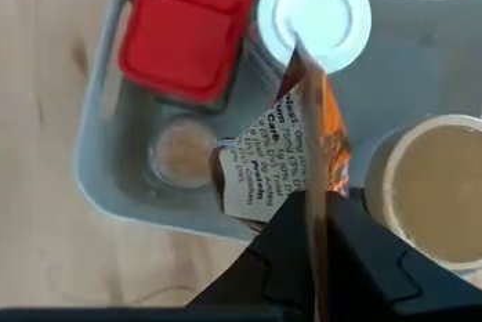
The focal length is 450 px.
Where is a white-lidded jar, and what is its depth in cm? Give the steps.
Position in the image: (315, 17)
Opposite edges: (258, 8), (370, 22)
Size in pixels = sqrt((370 - 258)**2 + (22 - 8)**2) = 113 px
Physical size ~ 4.4 cm
Distance = focal length * physical size / size in pixels = 450 * 4.4 / 113 = 17.5 cm
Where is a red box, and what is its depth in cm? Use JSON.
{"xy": [187, 21], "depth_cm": 19.3}
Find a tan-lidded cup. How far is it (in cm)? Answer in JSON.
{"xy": [453, 187], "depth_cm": 16.9}
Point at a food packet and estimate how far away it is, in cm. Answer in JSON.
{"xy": [272, 163], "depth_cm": 12.1}
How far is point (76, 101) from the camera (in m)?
0.27
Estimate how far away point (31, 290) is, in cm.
26.1
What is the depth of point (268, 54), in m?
0.17
